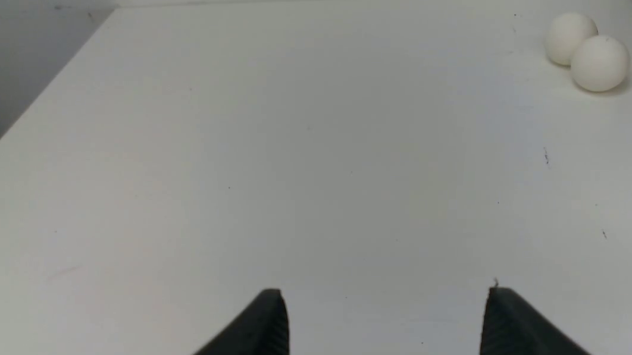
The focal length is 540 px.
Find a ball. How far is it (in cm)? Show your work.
Position in the image: (573, 28)
Edges: (552, 21), (578, 46)
Apparent size = √((578 - 552)² + (46 - 21)²) = 36 px
True size ≈ 2.9 cm
Depth = focal length × true size / apparent size = 540 × 2.9 / 36 = 43.5 cm
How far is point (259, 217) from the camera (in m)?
0.329
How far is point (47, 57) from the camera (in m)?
0.631
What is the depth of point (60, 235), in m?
0.327
